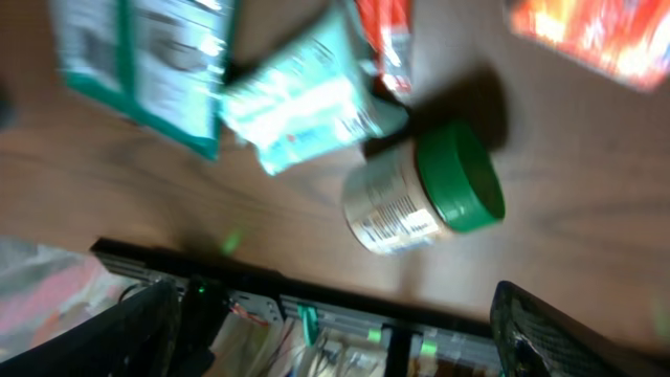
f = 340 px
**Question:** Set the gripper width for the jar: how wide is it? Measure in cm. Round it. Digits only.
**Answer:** 6

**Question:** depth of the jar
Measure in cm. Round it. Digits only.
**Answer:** 19

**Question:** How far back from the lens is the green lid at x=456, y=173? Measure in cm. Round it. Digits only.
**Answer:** 18

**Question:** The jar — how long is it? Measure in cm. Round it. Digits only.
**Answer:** 9

